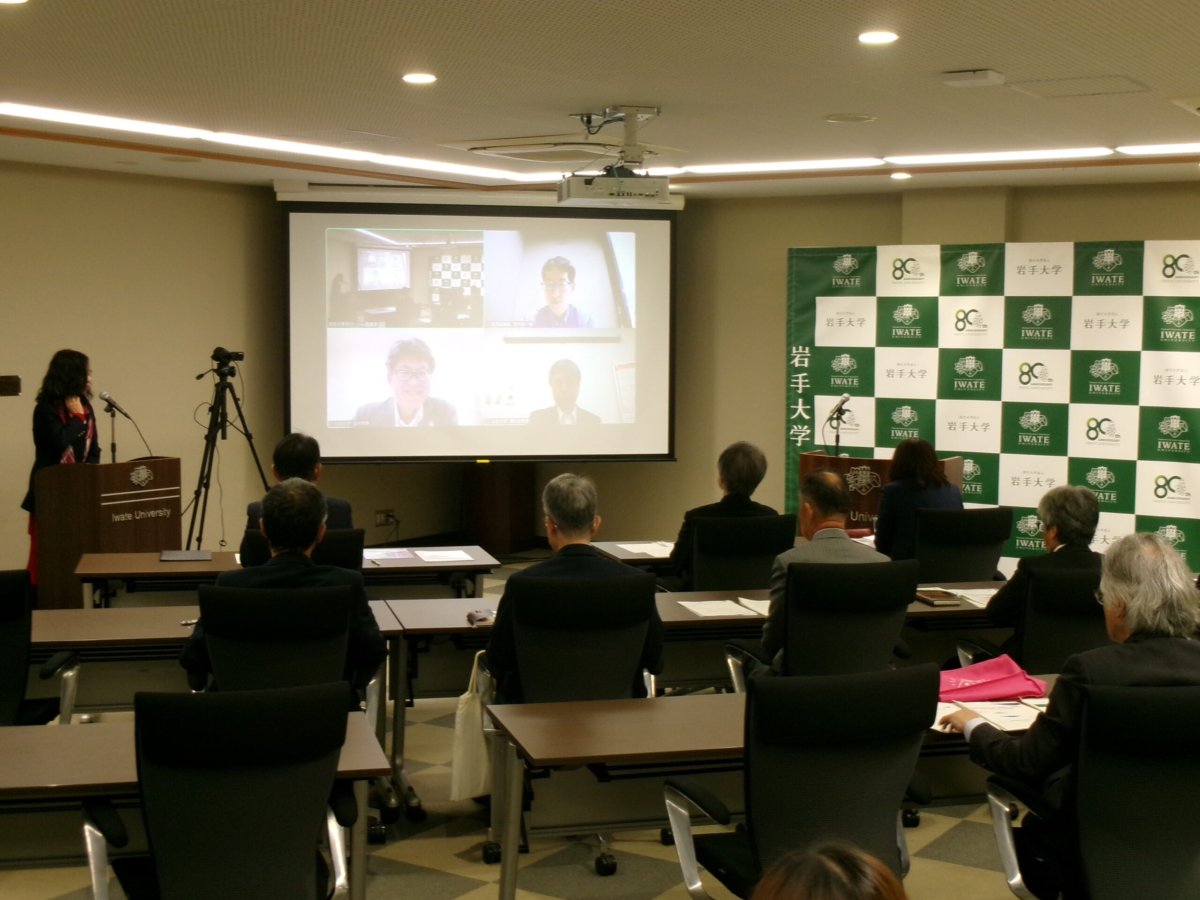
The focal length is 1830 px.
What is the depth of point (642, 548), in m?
8.574
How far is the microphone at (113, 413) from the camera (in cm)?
889.9
